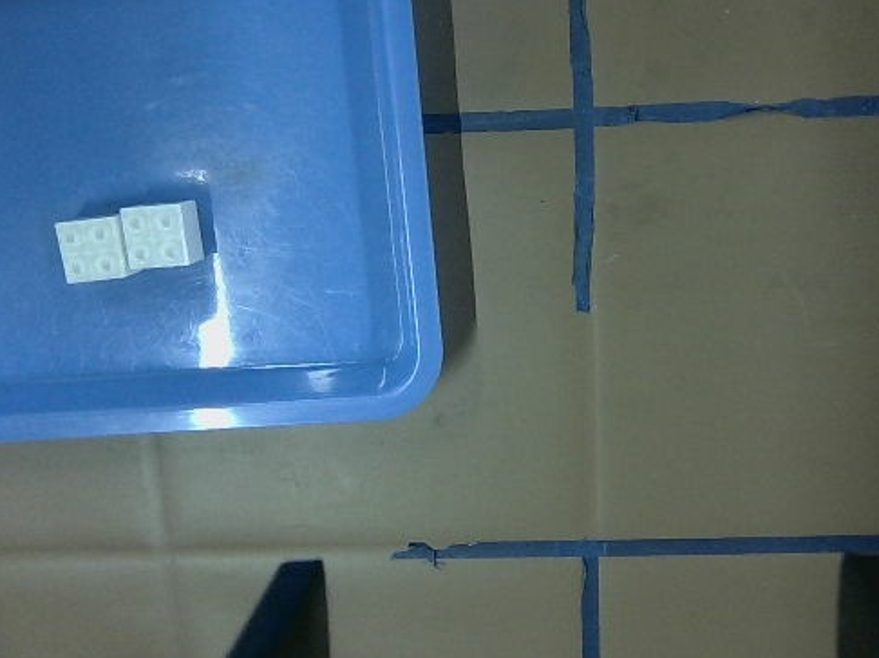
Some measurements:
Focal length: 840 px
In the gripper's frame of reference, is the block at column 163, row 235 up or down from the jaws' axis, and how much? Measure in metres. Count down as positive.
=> -0.046
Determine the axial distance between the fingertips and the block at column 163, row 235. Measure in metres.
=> 0.275
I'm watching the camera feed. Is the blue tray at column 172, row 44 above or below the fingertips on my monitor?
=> above
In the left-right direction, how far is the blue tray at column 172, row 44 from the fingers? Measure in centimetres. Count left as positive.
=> +18.8
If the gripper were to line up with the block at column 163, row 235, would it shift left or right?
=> left
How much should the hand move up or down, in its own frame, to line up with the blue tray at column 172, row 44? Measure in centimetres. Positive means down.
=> -14.3
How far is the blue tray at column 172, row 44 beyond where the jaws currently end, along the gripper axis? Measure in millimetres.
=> 285
